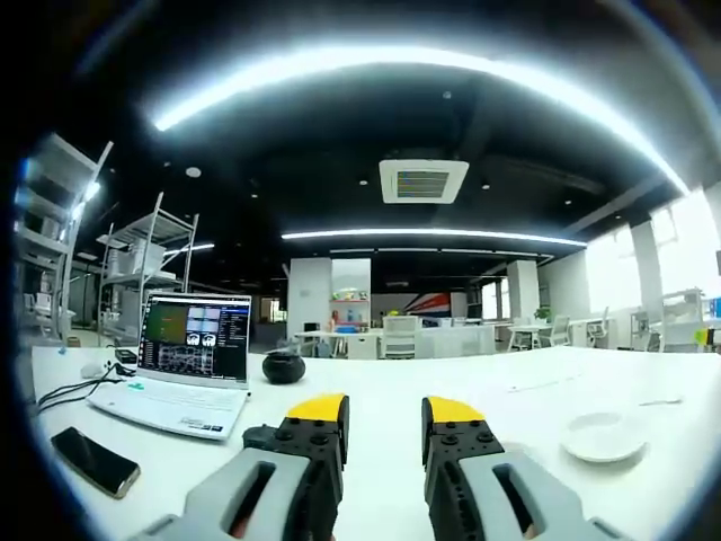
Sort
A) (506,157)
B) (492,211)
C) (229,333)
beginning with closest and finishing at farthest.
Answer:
(229,333), (506,157), (492,211)

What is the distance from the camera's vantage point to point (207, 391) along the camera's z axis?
0.392 metres

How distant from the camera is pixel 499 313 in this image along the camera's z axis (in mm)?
5383

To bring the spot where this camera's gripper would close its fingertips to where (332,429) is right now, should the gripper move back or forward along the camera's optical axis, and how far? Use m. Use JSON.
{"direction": "back", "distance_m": 0.049}

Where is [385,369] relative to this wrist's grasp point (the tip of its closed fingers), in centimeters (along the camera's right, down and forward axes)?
(2.8, 26.2, 77.2)

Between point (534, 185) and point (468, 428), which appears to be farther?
point (534, 185)

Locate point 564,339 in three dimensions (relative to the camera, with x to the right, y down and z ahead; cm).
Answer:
(306.4, 83.4, 298.9)

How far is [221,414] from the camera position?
1.019 ft

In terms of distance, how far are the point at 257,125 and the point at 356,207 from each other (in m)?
1.929

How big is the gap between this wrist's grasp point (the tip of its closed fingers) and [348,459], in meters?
0.227

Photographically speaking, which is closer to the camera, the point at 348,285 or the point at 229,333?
the point at 229,333

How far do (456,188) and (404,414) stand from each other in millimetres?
2712

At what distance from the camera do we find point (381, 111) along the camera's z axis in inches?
63.22

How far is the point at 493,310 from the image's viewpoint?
539.0 cm

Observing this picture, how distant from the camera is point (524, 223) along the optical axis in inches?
140.38

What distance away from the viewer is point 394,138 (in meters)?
1.939

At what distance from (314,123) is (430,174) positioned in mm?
1303

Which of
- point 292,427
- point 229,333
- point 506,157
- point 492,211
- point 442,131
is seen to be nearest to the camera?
point 292,427

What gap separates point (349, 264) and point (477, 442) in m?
4.359

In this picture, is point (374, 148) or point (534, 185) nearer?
point (374, 148)

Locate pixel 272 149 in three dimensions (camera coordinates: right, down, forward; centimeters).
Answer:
(-109.9, -143.2, 195.0)

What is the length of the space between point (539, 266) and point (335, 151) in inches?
252.67

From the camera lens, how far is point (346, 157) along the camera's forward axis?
86.92 inches

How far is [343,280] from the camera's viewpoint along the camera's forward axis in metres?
4.258

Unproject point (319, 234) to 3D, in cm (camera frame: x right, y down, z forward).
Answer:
(-108.5, -98.0, 413.9)

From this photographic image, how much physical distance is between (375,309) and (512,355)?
4362 mm

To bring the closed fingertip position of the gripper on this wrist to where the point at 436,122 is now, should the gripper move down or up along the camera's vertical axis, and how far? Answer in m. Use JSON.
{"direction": "up", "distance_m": 1.543}
